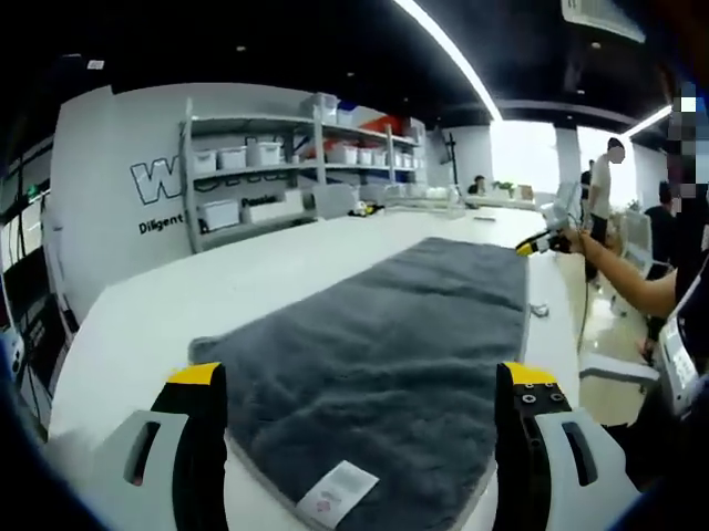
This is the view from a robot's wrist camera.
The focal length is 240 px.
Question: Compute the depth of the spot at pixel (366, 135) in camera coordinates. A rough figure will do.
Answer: ~332 centimeters

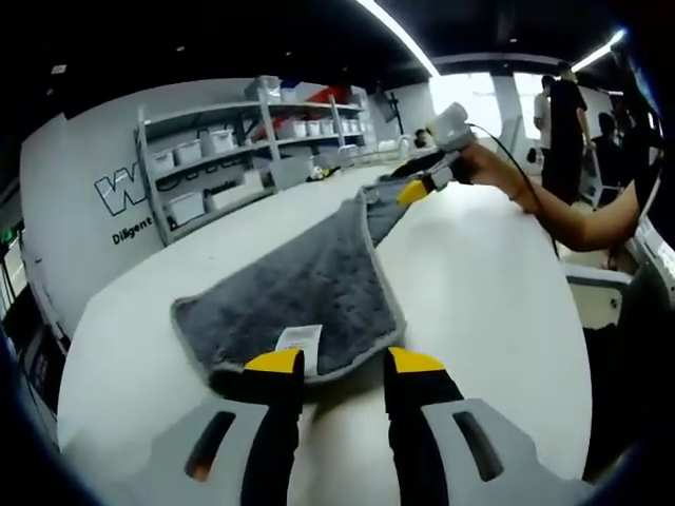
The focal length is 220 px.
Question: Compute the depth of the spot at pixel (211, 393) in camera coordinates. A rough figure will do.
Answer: ~13 centimeters

